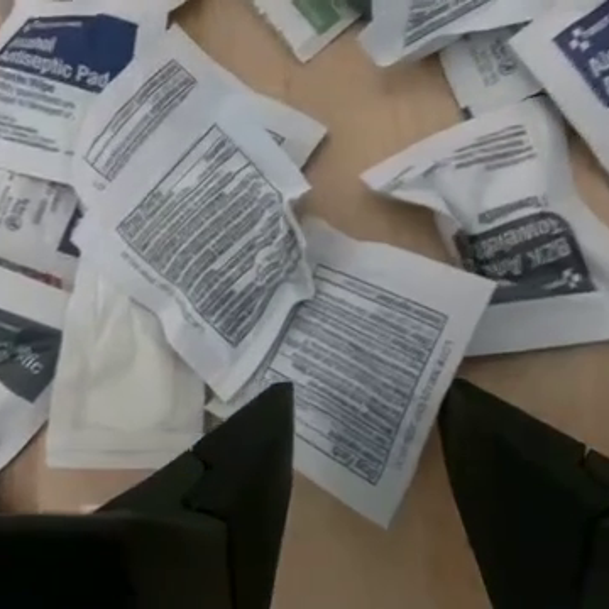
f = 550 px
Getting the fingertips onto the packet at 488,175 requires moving 1.1 inches to the right, 1.6 inches up and 0.9 inches forward.
